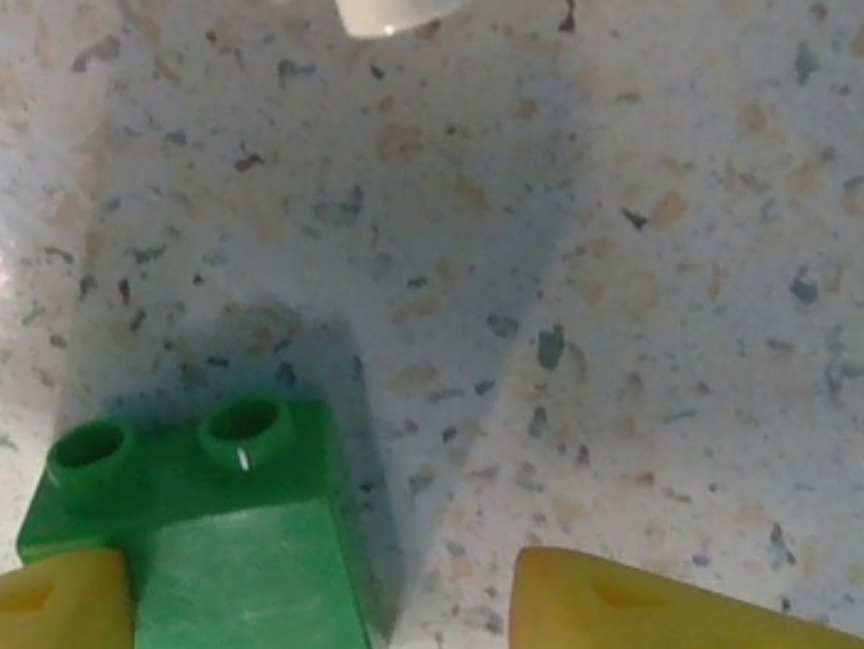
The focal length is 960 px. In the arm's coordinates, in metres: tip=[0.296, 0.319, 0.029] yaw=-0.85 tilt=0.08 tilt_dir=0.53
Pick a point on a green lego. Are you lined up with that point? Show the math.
Green lego: pixel (255, 635)
Where the gripper would land: (318, 594)
Gap right in the image ≈ -0.007 m
Gap up in the image ≈ -0.005 m
Image right, in the arm's axes = (cos(yaw), sin(yaw)) = (cos(-0.85), sin(-0.85)) = (0.660, -0.751)
Image up, in the arm's axes = (-sin(yaw), cos(yaw)) = (0.751, 0.660)
Move = gap right * image right + gap up * image up = -0.007 * (0.660, -0.751) + (-0.005) * (0.751, 0.660) = (-0.008, 0.002) m
New position = tip + move = (0.296, 0.319) + (-0.008, 0.002) = (0.288, 0.321) m
Length of the move = sqrt((-0.008)^2 + 0.002^2) = 0.008 m
Lined up (within 0.02 m)? 0.008 < 0.02, so yes
